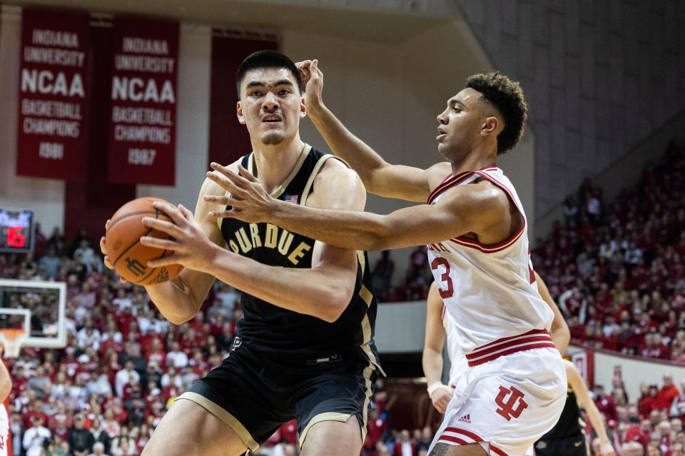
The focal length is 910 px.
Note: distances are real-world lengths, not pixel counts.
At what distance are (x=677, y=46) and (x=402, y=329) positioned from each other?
13995 mm

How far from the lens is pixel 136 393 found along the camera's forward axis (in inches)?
659

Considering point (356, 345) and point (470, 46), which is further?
point (470, 46)

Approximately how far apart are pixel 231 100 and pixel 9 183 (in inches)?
251

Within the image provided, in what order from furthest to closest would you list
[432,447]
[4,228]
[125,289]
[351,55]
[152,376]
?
[351,55] → [125,289] → [152,376] → [4,228] → [432,447]

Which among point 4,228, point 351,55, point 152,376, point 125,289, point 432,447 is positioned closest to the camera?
point 432,447

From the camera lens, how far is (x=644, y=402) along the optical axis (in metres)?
14.7

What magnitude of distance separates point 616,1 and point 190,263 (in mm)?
26083

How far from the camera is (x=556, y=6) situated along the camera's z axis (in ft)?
85.3

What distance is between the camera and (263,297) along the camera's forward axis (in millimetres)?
3811

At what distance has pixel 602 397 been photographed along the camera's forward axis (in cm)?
1561

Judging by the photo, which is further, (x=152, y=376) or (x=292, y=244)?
(x=152, y=376)

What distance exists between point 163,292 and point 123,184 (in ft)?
67.9

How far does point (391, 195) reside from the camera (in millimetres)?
5637

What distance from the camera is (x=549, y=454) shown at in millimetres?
8086

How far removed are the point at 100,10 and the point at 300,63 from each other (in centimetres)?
2053

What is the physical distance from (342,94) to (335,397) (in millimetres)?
22584

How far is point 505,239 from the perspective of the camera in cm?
441

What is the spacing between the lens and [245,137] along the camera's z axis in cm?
2542

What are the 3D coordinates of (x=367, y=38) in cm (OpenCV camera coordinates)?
(72, -551, 2642)

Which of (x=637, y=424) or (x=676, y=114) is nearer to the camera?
(x=637, y=424)

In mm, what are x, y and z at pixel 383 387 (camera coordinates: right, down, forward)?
(978, 3811, 21688)

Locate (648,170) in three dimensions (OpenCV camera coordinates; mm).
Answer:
(8986, -1678, 26734)
